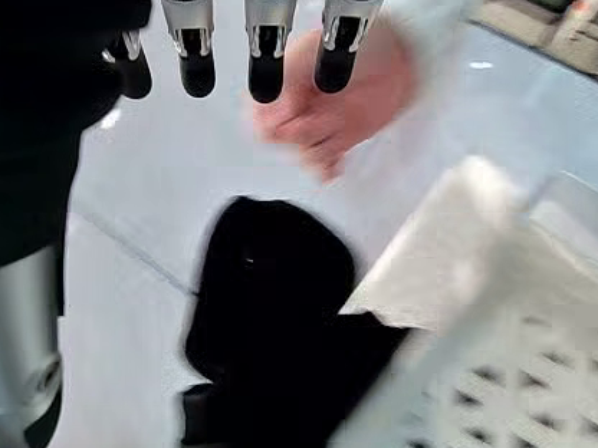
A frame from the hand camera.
Relative to the camera, the spot at (5,283) sits at a depth of 6.3 cm.
The Euclidean distance from the spot at (167,229) to the spot at (518,297) measures 57.3 cm.
The depth at the spot at (584,142) is 61.6 cm.
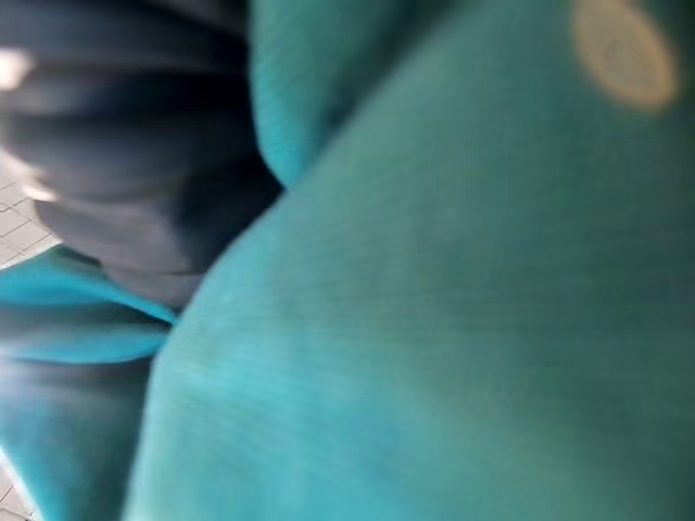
Relative to the camera, the spot at (297,471) sits at a depth of 6.5 cm.
The Euclidean distance from the spot at (148,188) to the spot at (560,409) measures 8.4 cm.
The depth at the spot at (370,86) is 5.4 cm.
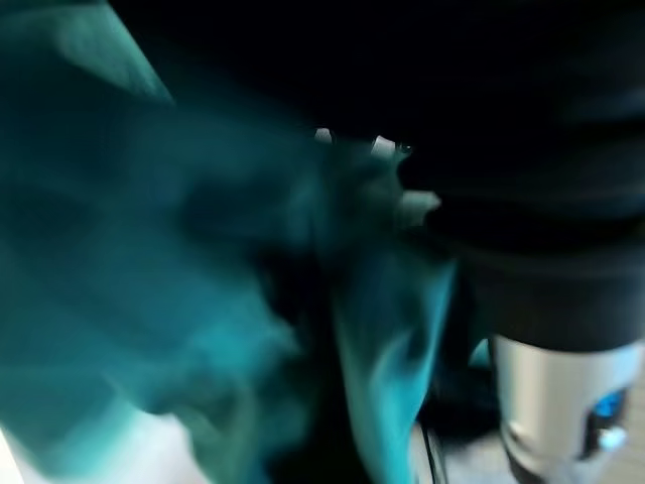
Relative to the camera, the spot at (151,49) sits at a depth of 6.4 cm.
The Euclidean distance from the spot at (151,49) to the spot at (117,198) measures 3.8 cm.
The depth at the spot at (623,35) is 6.4 cm.
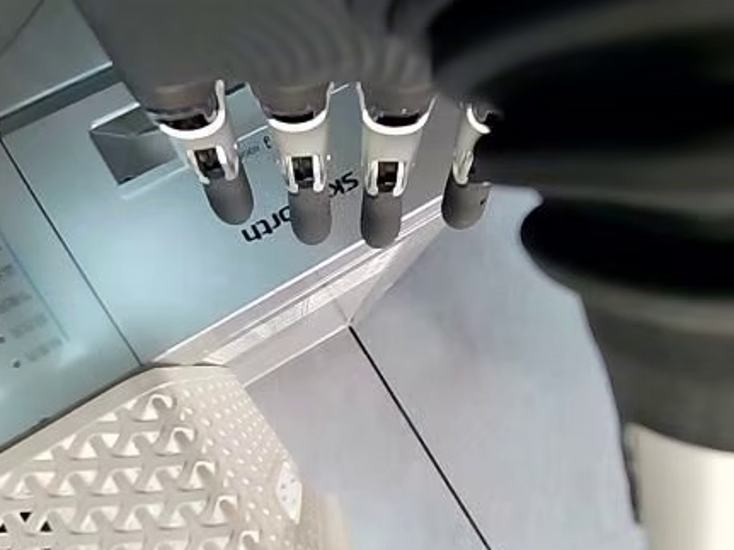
Relative to the camera, the spot at (719,545) sits at a depth of 6.8 cm.
The Euclidean distance from the spot at (254,435) to the spot at (493,412) measures 59.9 cm.
The depth at the spot at (511,346) is 81.6 cm.
